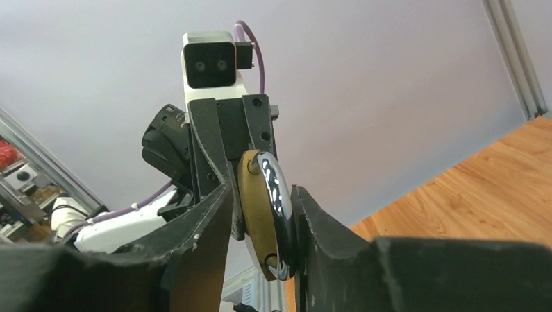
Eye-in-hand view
Prompt: Compare the depth of the point at (541, 104) and the point at (166, 218). Which is farther? Format: JSON
Response: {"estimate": "point at (541, 104)"}

Prompt: From where this photo was taken, how far away is the point at (298, 48)? In inches, please. Round it. Format: JSON
Response: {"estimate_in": 26}

Prompt: Estimate the camera's range to the point at (52, 73). In inches, please. Round it. Format: JSON
Response: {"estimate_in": 25}

Prompt: How far does the point at (519, 232) sit from the point at (319, 24)? In inches, please. Round it. Format: JSON
Response: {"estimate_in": 21}

Prompt: Which of the two, the point at (319, 24) or the point at (519, 232), is further from the camera? Format: JSON
Response: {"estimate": "point at (319, 24)"}

Prompt: what's the real distance the point at (52, 73) to the point at (166, 218)
In inches, please. Round it. Format: JSON
Response: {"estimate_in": 21}

Prompt: is the point at (476, 295) closer than 2 inches to the camera
Format: JSON
Response: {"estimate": true}

